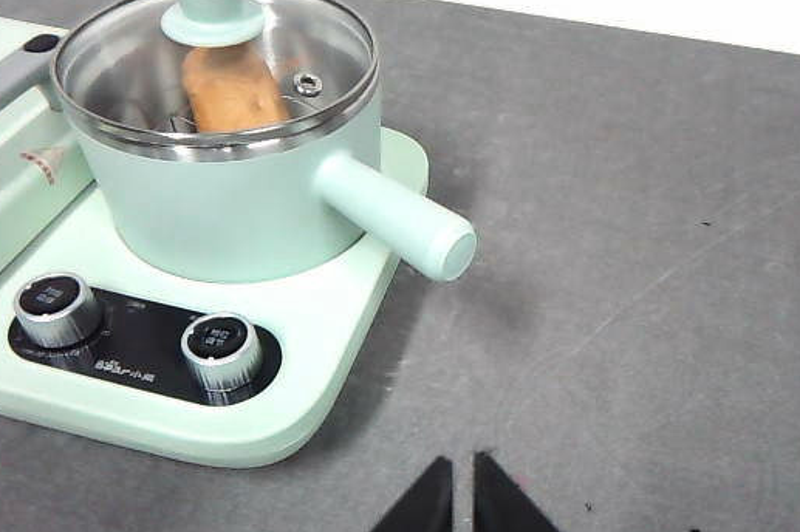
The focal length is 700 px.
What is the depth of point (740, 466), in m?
0.376
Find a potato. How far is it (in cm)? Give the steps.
Position in the image: (232, 93)
Edges: (187, 94), (275, 79)
Apparent size = sqrt((275 - 187)**2 + (94 - 79)**2) = 89 px
Physical size ~ 4.5 cm
Distance from the camera = focal length * physical size / apparent size = 700 * 4.5 / 89 = 35.4 cm
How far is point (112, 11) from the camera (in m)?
0.369
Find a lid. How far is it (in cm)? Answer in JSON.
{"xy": [217, 39], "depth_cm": 33.1}
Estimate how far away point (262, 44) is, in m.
0.397
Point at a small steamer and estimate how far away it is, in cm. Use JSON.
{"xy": [232, 175], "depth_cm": 32.1}
